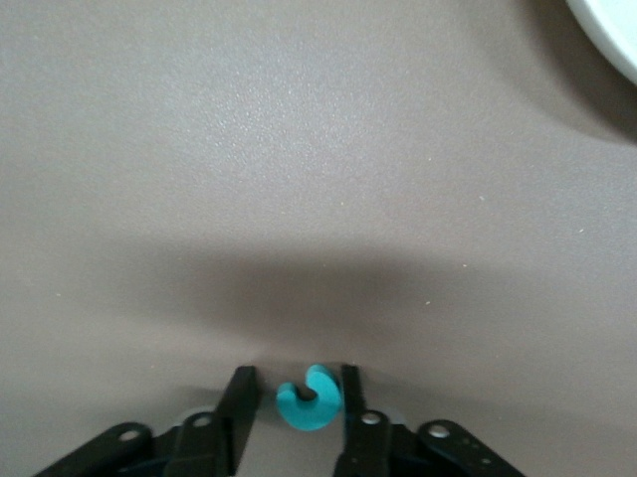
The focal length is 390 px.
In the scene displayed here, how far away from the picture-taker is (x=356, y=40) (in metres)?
0.143

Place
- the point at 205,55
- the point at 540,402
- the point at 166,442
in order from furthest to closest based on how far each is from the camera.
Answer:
1. the point at 540,402
2. the point at 205,55
3. the point at 166,442

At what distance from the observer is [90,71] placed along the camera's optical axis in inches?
5.51

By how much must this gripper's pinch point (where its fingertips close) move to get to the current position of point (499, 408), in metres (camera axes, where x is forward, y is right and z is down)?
(0.002, 0.087, 0.010)

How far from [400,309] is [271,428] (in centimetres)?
7.4

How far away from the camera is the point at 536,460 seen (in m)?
0.171

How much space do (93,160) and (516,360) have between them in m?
0.189

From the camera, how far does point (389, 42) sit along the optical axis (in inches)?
5.67

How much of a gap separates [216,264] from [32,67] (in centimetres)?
9.7

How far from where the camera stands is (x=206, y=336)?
155 millimetres

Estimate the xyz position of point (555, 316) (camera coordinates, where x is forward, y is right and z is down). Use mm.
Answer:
(162, 99, 31)

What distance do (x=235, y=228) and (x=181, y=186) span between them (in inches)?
1.01

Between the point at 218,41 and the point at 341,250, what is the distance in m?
0.091

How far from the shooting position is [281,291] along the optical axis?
154mm

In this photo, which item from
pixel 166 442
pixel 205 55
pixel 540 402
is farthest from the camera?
pixel 540 402

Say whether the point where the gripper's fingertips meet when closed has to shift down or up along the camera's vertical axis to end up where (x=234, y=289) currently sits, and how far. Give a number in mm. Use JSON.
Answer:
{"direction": "up", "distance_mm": 44}

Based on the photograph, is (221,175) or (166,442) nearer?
(166,442)

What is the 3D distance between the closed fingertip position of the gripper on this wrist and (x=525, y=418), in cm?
10.1

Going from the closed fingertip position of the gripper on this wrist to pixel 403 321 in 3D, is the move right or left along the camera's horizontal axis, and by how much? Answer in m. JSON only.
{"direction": "right", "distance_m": 0.044}

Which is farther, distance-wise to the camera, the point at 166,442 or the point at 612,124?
the point at 612,124

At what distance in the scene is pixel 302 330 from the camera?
0.157m

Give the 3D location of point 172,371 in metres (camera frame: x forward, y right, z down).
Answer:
(0.156, -0.061, 0.052)

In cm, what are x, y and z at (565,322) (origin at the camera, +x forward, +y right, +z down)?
(16.3, 10.4, 3.4)

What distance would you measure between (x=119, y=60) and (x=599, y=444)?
10.05 inches

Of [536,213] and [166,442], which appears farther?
[536,213]

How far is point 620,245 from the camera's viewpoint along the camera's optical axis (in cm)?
16.0

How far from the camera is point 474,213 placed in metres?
0.154
